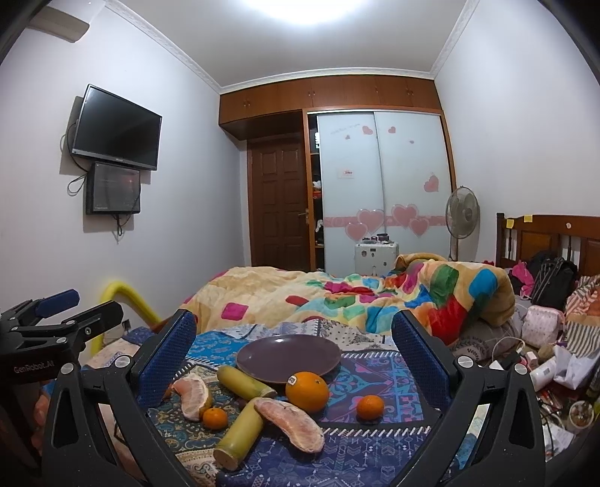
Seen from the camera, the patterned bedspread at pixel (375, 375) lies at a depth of 33.2 centimetres.
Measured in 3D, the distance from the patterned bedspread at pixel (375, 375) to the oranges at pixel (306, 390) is 14.8 centimetres.
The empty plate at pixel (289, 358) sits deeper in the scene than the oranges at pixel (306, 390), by 15.9 centimetres.
